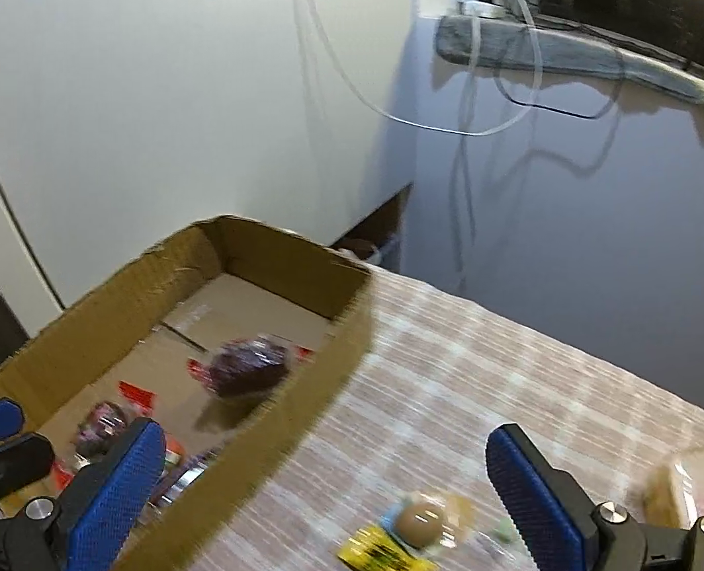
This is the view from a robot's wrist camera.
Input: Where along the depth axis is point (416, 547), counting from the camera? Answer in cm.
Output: 17.7 centimetres
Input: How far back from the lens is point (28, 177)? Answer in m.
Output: 0.230 metres
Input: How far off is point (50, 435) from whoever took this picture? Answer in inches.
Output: 8.8 inches
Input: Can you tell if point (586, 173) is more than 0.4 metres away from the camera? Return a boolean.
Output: true
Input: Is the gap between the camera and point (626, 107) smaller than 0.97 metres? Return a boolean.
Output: true
